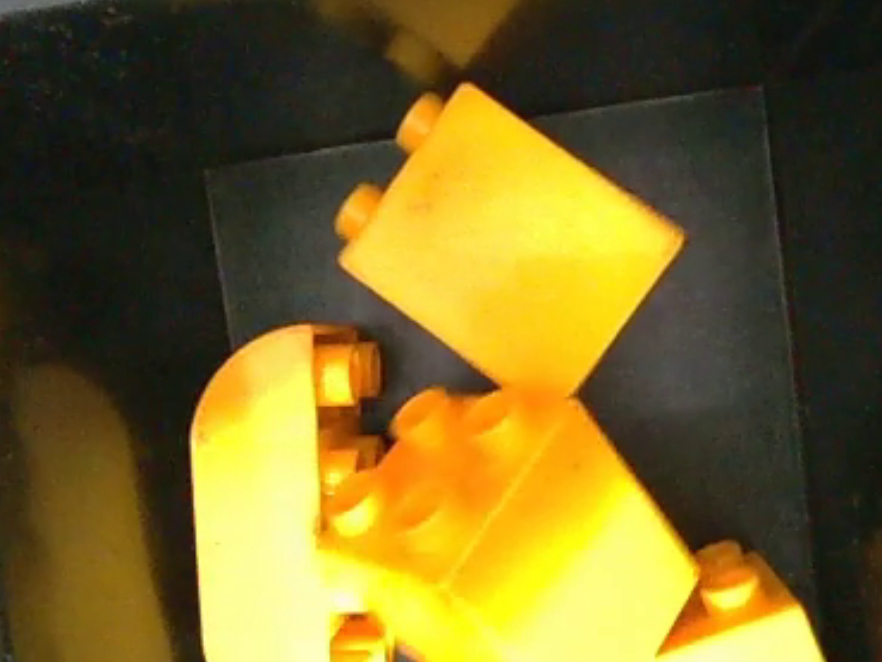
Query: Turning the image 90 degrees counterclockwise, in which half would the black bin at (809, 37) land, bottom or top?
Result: top
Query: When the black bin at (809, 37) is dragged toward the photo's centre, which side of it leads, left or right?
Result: left
